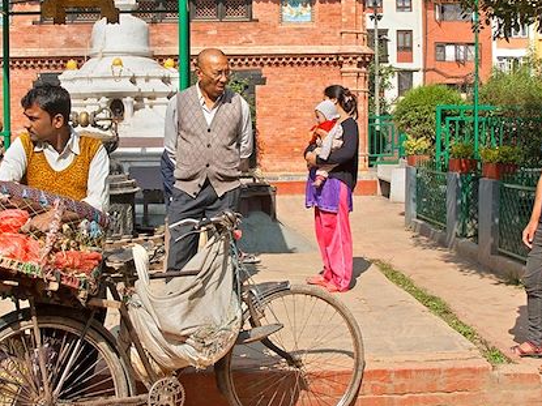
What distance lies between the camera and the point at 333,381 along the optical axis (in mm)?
5020

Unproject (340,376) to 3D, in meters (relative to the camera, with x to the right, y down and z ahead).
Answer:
(0.39, 0.98, 5.02)

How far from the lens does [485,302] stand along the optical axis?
25.6ft

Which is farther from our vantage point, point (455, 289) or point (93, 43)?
point (93, 43)

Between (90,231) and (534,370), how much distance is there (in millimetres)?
2843

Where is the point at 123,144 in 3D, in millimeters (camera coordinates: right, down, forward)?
(-1979, -788, 11653)

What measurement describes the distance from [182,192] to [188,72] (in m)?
2.79

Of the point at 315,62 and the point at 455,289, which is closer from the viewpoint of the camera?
the point at 455,289

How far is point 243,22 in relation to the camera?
25178 millimetres

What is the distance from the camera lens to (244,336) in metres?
4.57

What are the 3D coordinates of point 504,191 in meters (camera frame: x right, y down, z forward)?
(2.36, -0.12, 8.91)

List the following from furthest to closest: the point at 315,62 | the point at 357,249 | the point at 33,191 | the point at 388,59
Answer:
the point at 388,59 → the point at 315,62 → the point at 357,249 → the point at 33,191

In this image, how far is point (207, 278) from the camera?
4.32m

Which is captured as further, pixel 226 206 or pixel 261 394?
pixel 226 206

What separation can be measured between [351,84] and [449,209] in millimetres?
14471

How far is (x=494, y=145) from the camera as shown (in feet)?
36.5

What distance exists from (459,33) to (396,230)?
4113 cm

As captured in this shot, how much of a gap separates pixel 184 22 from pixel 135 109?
4.38 meters

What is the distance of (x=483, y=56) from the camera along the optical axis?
51.1 meters

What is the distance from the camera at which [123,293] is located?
4.36 m

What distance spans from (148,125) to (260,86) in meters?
13.3

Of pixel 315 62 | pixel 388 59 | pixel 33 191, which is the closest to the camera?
pixel 33 191

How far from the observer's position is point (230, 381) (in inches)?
181
